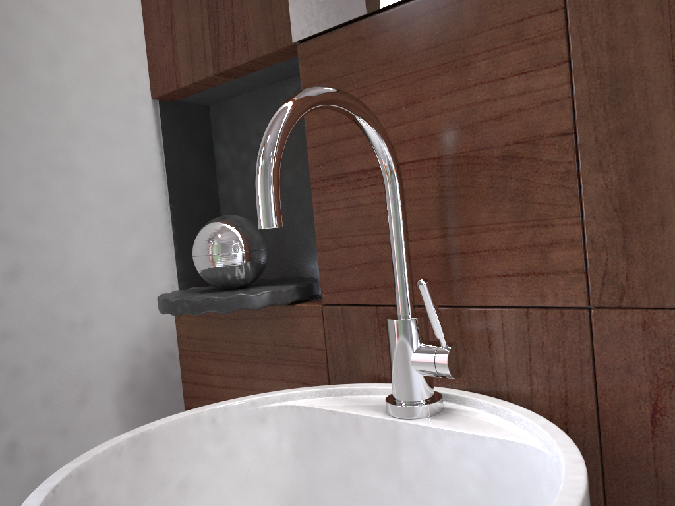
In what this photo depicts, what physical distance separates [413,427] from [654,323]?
0.23 metres

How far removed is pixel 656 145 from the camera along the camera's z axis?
1.54ft

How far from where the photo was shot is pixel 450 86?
1.90ft

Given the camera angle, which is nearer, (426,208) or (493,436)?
(493,436)

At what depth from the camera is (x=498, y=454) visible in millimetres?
493

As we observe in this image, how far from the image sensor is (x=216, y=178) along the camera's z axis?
1.00 m

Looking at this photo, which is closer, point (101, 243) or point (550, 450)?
point (550, 450)

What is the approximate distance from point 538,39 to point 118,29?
63 centimetres

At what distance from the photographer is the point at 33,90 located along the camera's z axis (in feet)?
2.54

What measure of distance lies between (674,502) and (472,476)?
0.16 m

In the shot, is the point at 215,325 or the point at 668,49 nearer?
the point at 668,49

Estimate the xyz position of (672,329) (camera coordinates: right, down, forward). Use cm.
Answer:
(27, 6, 47)

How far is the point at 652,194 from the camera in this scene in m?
0.47

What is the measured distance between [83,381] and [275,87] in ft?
1.67

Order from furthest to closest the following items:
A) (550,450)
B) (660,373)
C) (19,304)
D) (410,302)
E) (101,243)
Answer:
(101,243), (19,304), (410,302), (660,373), (550,450)

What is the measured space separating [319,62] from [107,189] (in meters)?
0.37

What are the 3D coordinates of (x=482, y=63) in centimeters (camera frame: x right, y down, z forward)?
(14, -18, 56)

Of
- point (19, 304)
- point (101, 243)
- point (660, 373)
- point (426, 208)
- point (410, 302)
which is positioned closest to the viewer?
point (660, 373)

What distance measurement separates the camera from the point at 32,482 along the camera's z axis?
0.75 metres

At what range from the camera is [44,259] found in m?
0.77

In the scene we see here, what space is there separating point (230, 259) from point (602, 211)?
0.45 meters

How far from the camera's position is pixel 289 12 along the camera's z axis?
0.71 metres

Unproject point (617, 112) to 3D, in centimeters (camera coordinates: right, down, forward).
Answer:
(23, -12, 48)
